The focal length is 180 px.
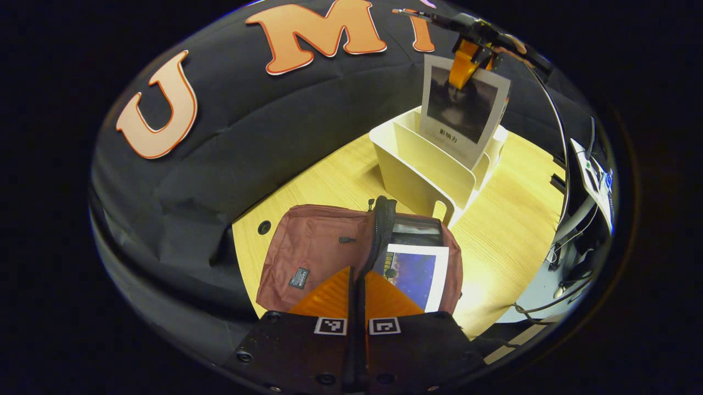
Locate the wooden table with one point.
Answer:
[511, 230]

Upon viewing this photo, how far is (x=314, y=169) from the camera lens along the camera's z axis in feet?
2.025

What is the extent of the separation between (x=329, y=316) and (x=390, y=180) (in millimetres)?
387

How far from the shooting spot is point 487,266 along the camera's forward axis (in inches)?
11.10

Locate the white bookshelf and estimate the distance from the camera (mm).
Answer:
(417, 175), 306 mm

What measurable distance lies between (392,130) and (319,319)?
1.431 feet

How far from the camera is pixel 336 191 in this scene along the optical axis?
53.0 cm

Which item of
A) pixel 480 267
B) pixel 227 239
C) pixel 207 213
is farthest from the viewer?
pixel 227 239

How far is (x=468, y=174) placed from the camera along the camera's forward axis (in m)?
0.292

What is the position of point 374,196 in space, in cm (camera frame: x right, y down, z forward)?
(6.6, -1.5, 49.0)

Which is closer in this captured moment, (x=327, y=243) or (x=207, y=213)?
(x=327, y=243)

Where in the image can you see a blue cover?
(417, 271)

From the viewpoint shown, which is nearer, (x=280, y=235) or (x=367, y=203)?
(x=280, y=235)

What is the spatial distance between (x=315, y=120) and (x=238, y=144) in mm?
227

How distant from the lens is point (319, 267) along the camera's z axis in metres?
0.331

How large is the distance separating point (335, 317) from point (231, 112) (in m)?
0.461

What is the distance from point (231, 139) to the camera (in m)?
0.342

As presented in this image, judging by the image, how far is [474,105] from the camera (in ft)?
0.655

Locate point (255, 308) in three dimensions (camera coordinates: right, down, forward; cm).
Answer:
(-26.8, 34.5, 35.1)

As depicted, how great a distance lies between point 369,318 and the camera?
74mm

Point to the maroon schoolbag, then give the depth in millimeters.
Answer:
(313, 247), 355 millimeters
